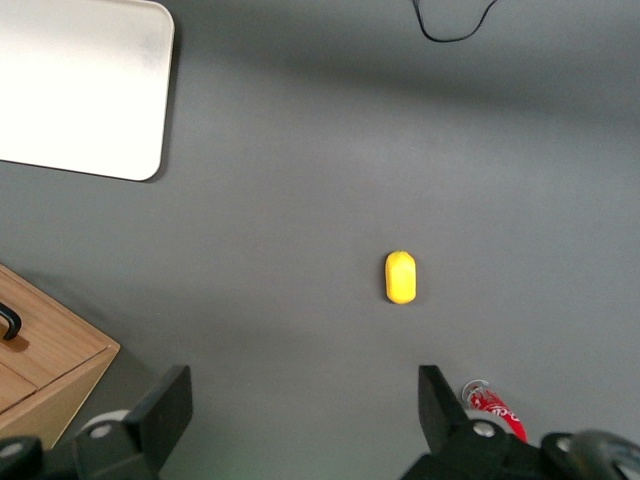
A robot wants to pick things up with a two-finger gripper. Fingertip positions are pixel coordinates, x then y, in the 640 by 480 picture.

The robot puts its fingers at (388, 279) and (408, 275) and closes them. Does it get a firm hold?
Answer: No

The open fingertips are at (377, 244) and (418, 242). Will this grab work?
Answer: No

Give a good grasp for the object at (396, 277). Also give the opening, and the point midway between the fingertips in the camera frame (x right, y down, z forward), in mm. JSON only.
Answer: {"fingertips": [[378, 276], [418, 274]], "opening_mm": 63, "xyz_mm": [116, 56, 605]}

